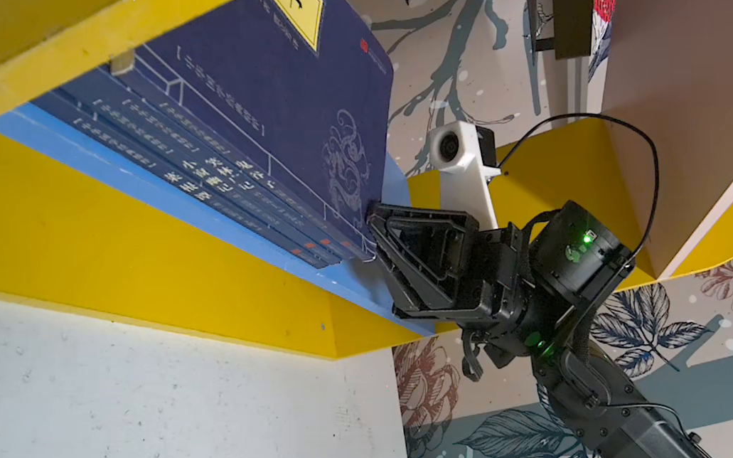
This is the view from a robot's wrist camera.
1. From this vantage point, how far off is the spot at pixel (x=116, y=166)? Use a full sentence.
Judging by eye, the spot at pixel (x=116, y=166) is 177 millimetres from the camera.
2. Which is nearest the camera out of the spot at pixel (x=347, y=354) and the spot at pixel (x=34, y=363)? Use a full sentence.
Comparing how far the spot at pixel (x=347, y=354) and the spot at pixel (x=34, y=363) are from the camera, the nearer is the spot at pixel (x=34, y=363).
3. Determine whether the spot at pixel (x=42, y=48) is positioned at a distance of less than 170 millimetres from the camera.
yes
